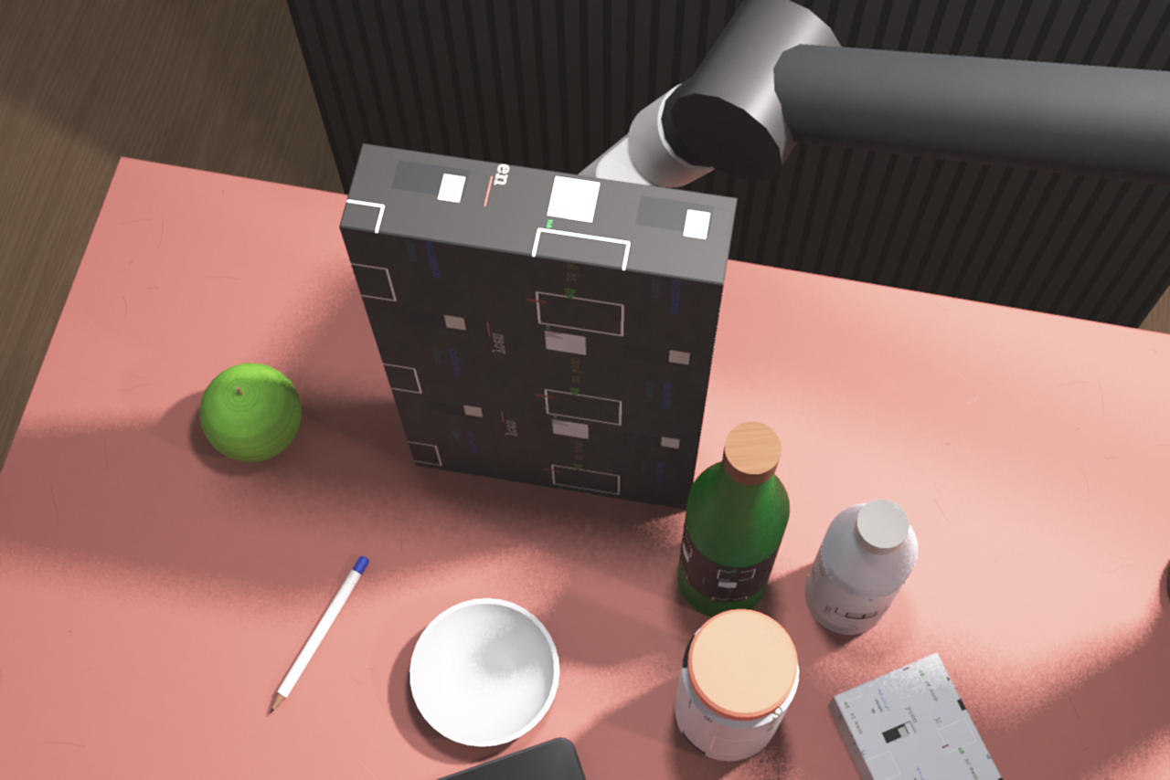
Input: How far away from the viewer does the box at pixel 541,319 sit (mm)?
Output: 798 mm
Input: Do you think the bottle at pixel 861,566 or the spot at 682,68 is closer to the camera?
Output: The bottle at pixel 861,566
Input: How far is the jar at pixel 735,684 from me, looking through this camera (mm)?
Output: 850 mm
